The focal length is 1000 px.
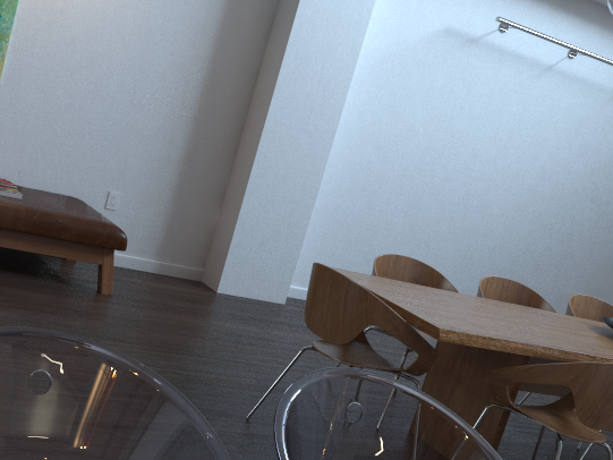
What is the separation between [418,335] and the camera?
4.39 meters

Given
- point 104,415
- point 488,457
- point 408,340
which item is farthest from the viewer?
point 408,340

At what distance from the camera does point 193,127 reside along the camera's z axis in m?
7.33

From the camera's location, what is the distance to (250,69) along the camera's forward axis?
24.4 ft

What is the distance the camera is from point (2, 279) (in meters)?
5.93

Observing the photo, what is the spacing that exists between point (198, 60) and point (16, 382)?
589 cm

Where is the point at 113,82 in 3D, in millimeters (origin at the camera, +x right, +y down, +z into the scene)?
(-1330, -1017, 6957)

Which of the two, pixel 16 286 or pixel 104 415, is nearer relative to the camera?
pixel 104 415

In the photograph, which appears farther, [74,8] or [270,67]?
[270,67]

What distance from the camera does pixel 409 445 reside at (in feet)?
6.35

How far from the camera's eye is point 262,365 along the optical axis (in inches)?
226

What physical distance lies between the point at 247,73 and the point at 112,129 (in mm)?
1100

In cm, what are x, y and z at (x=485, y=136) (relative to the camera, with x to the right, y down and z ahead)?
(150, -78, 866)

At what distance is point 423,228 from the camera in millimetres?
8585

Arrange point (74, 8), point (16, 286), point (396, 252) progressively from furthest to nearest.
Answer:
point (396, 252) → point (74, 8) → point (16, 286)

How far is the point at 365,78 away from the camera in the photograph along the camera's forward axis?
7.94 m

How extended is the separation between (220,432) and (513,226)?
525cm

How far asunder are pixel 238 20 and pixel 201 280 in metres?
1.93

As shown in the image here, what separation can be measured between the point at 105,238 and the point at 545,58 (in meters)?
4.40

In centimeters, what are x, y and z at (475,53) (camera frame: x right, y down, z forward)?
(137, -142, 840)

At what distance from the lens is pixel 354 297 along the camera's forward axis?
4.33 metres

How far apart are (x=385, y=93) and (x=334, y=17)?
0.95 m
